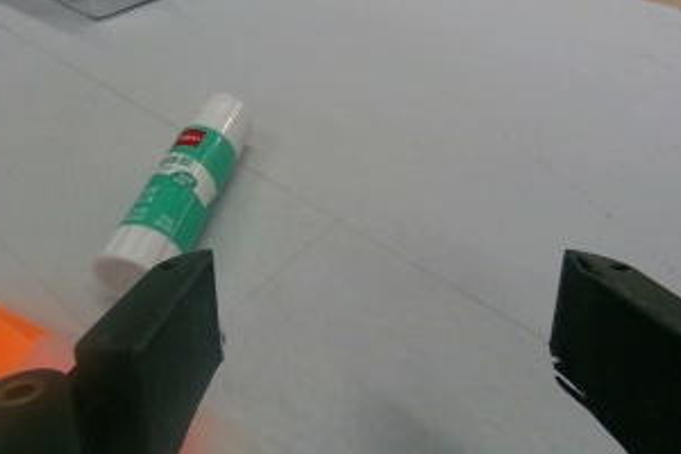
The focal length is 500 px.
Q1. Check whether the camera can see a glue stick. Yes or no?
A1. Yes

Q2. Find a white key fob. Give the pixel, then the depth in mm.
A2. I can't tell, because I don't see any white key fob.

